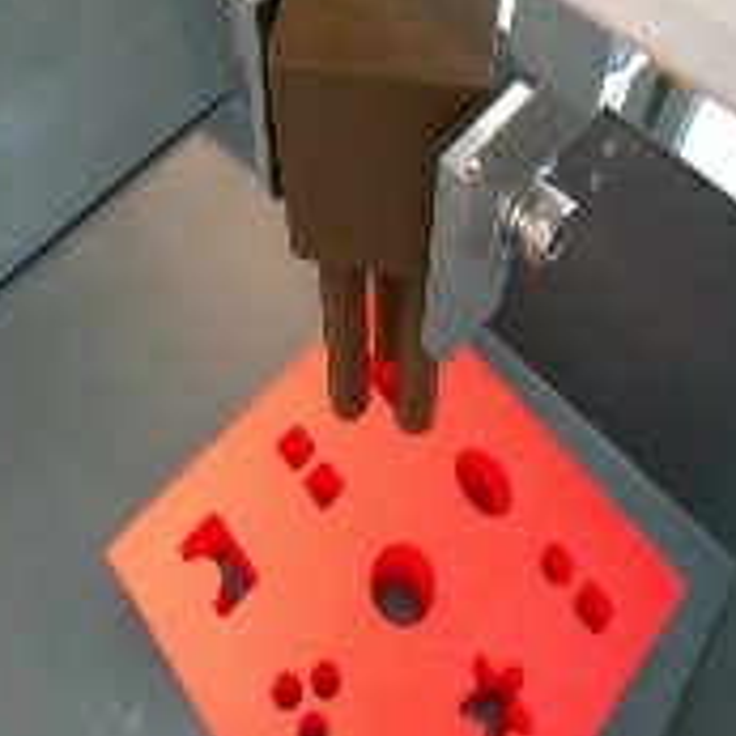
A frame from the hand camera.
Q1. How far off is the bright red board at pixel (x=555, y=670) from whoever took this picture in mm? A rough figure will do. Number only.
A1. 353

Q2. What's the distance between the bright red board at pixel (x=555, y=670) and the spot at pixel (x=606, y=299) in mm? A rough figure will do. Number only.
A2. 177

Q3. how far away is the spot at pixel (x=142, y=253) from the camera in this shot
Report lengths in mm. A rough figure will do. Number only.
A3. 511

Q4. How far does the camera sit from the spot at pixel (x=359, y=108) in mm? A rough figure will do. Number only.
A4. 118

